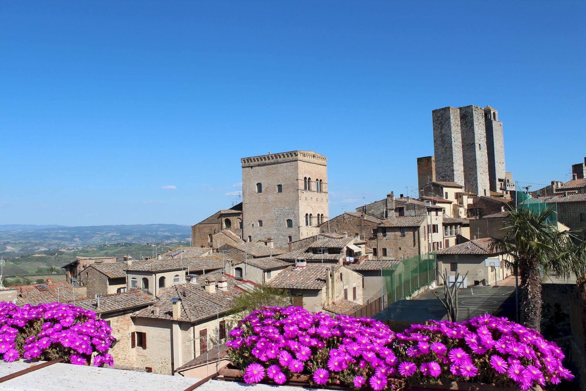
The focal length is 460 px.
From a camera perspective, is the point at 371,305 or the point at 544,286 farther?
the point at 371,305

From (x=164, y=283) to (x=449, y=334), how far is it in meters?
26.4

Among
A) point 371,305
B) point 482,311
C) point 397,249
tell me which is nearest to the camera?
point 482,311

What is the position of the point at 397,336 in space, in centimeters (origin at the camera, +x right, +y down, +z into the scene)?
(126, 171, 554)

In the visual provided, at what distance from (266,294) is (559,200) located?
2870 cm

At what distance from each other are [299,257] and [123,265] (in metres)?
13.2

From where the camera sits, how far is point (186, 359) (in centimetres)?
2055

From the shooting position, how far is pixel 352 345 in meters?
5.40

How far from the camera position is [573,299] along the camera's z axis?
1138cm

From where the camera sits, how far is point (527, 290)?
46.0 ft

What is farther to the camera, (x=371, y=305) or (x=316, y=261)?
(x=316, y=261)

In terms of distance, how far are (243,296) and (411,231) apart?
860 inches

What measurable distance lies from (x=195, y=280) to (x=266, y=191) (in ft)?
77.6

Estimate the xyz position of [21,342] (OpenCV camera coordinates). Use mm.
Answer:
(-4275, 2318, 7219)

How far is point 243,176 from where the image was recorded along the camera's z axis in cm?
5334

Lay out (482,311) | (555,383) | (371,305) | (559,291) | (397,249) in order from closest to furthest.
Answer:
(555,383) → (559,291) → (482,311) → (371,305) → (397,249)

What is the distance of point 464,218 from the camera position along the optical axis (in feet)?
177

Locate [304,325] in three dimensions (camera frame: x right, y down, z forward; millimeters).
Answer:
(147, 1662, 5867)

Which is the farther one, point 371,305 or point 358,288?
point 358,288

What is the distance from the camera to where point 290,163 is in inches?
1969

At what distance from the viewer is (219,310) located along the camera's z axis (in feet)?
73.3

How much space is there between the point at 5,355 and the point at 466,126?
65.7 m

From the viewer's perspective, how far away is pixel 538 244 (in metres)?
13.7
